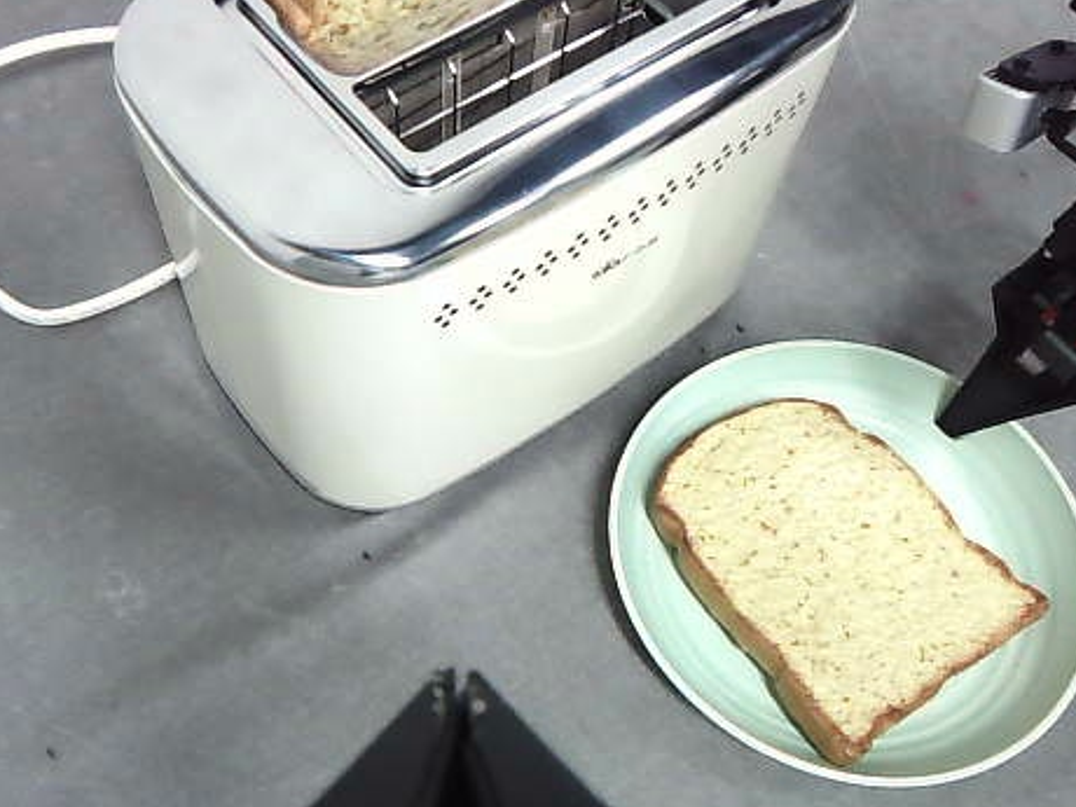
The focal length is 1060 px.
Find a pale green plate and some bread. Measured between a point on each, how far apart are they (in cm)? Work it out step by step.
Pale green plate: pixel (992, 478), depth ≈ 48.4 cm
Bread: pixel (805, 536), depth ≈ 45.5 cm
Gap across the image ≈ 9.7 cm
Depth gap = 48.4 - 45.5 = 2.9 cm
Distance = √(gap across the image² + depth gap²) = √(9.7² + 2.9²) = 10.1 cm
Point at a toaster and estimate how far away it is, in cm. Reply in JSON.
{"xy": [431, 246], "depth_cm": 31.4}
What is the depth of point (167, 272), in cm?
52.6
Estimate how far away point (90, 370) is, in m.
0.504
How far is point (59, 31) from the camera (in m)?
0.610
